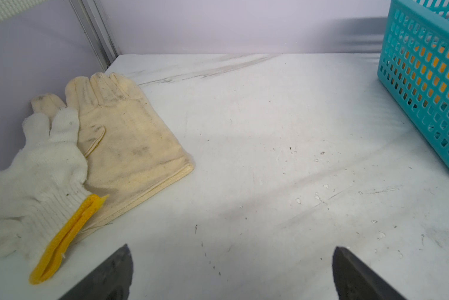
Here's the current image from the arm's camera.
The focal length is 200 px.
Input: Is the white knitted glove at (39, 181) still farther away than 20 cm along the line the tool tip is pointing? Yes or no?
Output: no
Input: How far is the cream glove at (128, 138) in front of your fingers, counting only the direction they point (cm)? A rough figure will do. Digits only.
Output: 16
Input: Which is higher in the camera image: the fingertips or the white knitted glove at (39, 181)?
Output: the white knitted glove at (39, 181)
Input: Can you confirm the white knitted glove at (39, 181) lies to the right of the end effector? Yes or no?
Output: no
